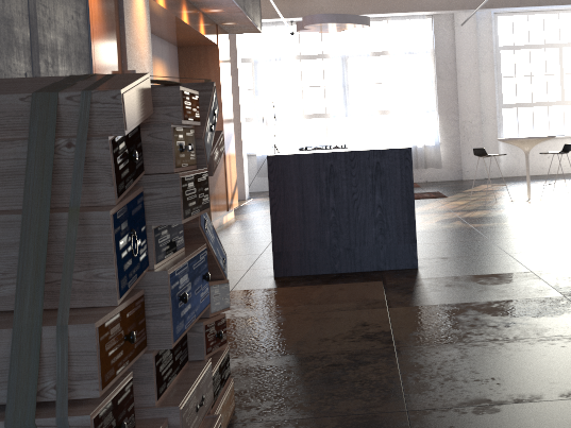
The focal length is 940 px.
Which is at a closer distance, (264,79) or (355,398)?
(355,398)

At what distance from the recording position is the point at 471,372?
4.10 m

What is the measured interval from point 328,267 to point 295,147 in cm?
1364

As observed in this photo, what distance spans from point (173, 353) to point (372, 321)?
2.52 meters

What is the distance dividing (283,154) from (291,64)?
1380cm

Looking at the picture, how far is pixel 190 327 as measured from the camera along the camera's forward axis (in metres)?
3.13

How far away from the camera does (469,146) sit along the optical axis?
20747 millimetres

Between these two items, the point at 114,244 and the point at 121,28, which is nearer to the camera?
the point at 114,244

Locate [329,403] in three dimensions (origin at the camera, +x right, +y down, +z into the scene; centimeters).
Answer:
(18, 76, 383)

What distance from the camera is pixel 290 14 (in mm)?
18218

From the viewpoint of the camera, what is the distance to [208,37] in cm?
1215

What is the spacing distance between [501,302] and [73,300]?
3708mm

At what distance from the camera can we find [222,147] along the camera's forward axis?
3731 millimetres

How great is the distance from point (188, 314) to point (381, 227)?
4.48 m

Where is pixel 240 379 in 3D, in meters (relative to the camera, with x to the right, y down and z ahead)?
(-0.19, 0.74, 4.34)

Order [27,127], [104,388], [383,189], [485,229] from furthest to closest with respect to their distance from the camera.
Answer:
[485,229] > [383,189] > [27,127] > [104,388]

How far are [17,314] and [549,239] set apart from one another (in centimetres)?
710

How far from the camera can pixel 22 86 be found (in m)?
2.63

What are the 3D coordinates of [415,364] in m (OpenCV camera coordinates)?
(0.60, 0.69, 4.33)

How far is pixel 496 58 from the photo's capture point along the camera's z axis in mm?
20834

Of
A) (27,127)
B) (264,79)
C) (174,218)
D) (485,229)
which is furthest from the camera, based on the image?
(264,79)

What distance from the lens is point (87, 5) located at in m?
4.83
